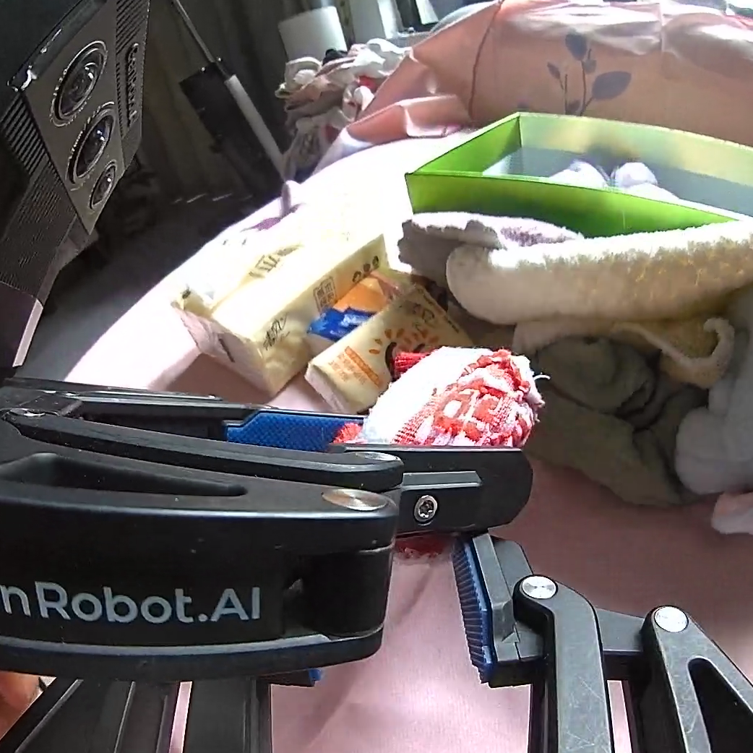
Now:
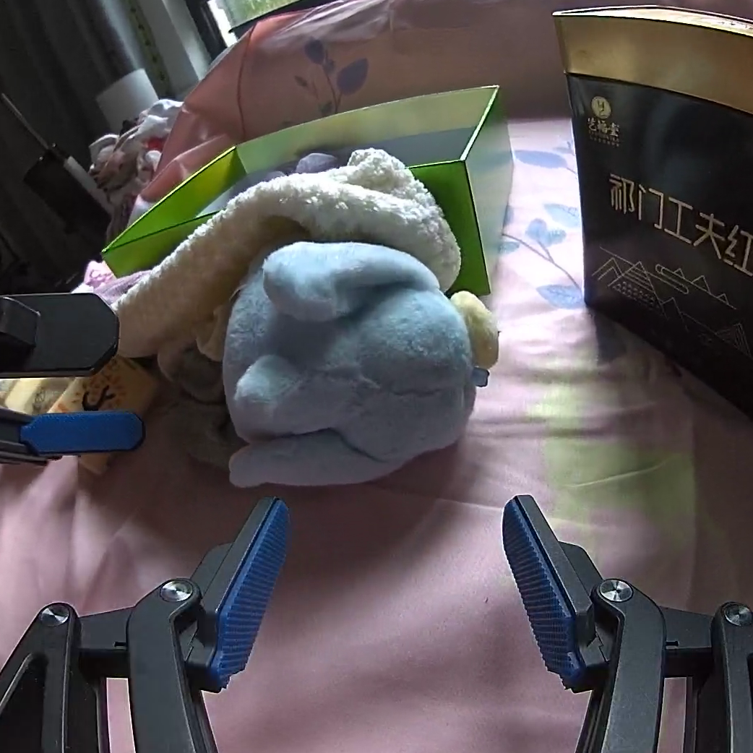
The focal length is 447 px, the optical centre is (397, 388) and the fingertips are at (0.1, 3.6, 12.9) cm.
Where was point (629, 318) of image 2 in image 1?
out of view
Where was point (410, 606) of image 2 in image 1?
out of view
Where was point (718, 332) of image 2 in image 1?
out of view
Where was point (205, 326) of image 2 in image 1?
[662, 331]
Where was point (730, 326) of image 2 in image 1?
out of view
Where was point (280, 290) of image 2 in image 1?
out of view
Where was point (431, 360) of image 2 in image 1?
out of view
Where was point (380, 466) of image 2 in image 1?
out of view
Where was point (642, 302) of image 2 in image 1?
out of view
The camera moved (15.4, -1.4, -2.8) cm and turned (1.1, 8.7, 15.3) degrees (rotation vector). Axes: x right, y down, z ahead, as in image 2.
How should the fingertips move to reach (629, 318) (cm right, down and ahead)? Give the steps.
In image 1: out of view, so can't triangulate
Estimated depth ≈ 18.9 cm
Right of the camera ≈ 11.0 cm
Down from the camera ≈ -3.3 cm
Offset = (right, down, depth) - fingertips = (11.0, -3.3, 18.9) - (0.1, 3.6, 12.9) = (10.9, -6.9, 6.0) cm
Would the fingertips close on that exact spot? no
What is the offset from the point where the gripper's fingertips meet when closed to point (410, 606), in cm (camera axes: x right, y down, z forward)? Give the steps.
In image 1: out of view, so can't triangulate
Estimated depth ≈ 14.0 cm
Right of the camera ≈ 0.5 cm
Down from the camera ≈ 7.4 cm
Offset = (right, down, depth) - fingertips = (0.5, 7.4, 14.0) - (0.1, 3.6, 12.9) = (0.4, 3.8, 1.1) cm
Would the fingertips close on that exact spot? no
